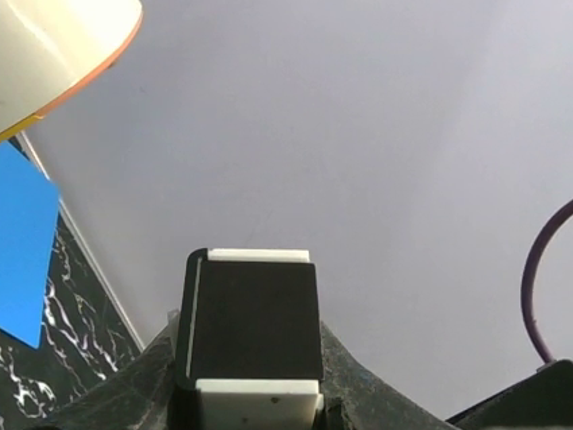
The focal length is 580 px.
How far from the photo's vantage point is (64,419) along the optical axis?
0.077 meters

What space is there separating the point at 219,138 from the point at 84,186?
0.683 ft

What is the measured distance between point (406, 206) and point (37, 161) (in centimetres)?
50.2

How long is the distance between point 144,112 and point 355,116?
0.277m

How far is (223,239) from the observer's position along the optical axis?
32.50 inches

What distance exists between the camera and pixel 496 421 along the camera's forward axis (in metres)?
0.202

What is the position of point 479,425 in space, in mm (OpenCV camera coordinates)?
(68, 74, 203)

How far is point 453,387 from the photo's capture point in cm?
87.0

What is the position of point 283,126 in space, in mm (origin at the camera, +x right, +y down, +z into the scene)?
(-5, -115, 772)

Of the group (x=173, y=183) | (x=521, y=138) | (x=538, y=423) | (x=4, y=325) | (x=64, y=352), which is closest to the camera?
(x=538, y=423)

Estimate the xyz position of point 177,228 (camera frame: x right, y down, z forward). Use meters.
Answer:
(-0.156, 0.020, 0.826)

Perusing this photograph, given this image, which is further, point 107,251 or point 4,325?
point 107,251

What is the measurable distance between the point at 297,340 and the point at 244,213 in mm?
723

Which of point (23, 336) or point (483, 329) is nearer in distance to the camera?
point (23, 336)

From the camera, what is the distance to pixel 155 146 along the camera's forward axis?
0.792 metres

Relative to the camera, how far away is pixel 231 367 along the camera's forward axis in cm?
8.8

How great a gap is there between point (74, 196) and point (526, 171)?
61.3 cm

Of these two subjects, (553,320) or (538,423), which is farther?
(553,320)

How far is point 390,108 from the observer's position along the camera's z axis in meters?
0.755

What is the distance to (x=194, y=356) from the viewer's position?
8.9cm

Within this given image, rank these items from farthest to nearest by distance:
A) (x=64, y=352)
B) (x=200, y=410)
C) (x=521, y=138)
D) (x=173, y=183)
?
(x=173, y=183) → (x=521, y=138) → (x=64, y=352) → (x=200, y=410)

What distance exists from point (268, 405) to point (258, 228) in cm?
73.1

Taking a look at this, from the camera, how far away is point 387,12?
72.3 centimetres
